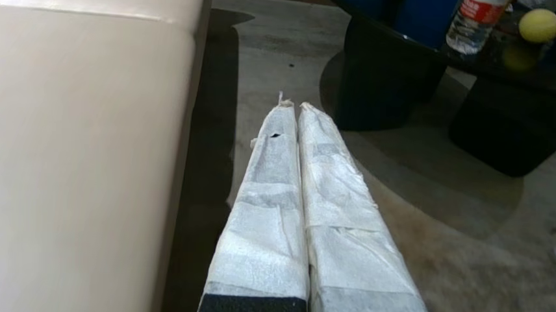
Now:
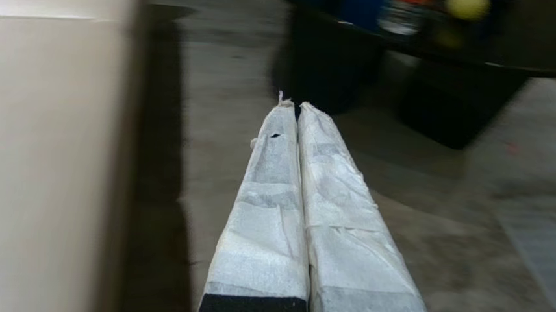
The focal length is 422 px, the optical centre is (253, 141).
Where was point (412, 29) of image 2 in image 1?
[473, 48]
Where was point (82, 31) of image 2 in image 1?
[149, 30]
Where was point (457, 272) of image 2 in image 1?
[505, 304]
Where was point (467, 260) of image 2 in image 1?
[516, 293]
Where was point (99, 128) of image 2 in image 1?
[160, 123]
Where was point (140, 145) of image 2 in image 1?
[190, 144]
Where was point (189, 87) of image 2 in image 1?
[241, 92]
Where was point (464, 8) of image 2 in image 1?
[533, 29]
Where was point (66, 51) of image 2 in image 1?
[134, 48]
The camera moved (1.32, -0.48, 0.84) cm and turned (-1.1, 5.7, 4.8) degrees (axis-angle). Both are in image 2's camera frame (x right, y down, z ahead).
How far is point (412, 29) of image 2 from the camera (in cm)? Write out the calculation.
Match in image 1: (473, 48)
Lens distortion: small
Corrected for the turn = (473, 48) rotated by (1.1, -5.7, -4.8) degrees = (415, 28)
Disparity in x = 415 - 412 = 3 px, too small to triangulate
Depth by eye ~ 77.2 cm
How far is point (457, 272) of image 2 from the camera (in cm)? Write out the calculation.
Match in image 1: (505, 304)
Lens distortion: small
Corrected for the turn = (505, 304) rotated by (1.1, -5.7, -4.8) degrees = (461, 268)
Disparity in x = 461 - 457 = 4 px, too small to triangulate
Depth by eye ~ 92.4 cm
